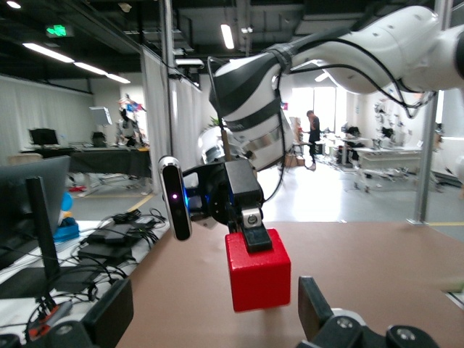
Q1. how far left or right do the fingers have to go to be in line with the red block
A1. Maybe 0.035m right.

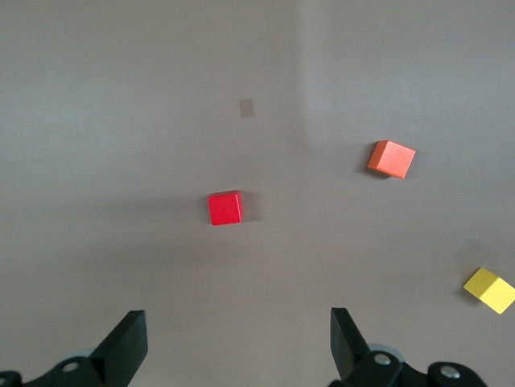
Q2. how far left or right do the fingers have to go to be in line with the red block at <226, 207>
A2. Maybe 0.046m left.

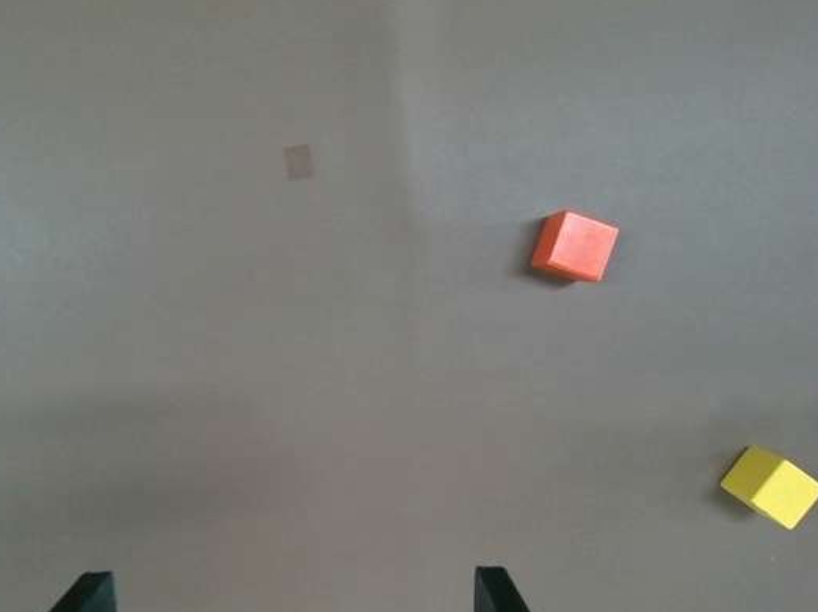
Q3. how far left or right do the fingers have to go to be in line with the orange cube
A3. Maybe 0.215m right.

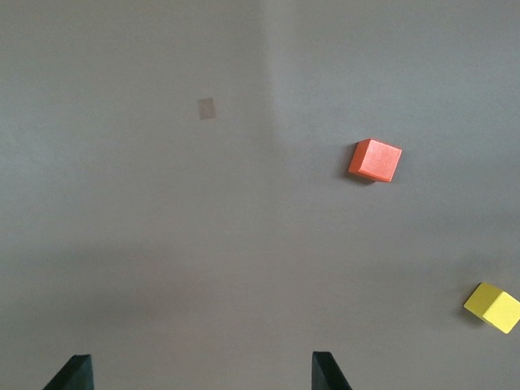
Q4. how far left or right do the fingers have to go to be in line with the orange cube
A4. Maybe 0.215m right.

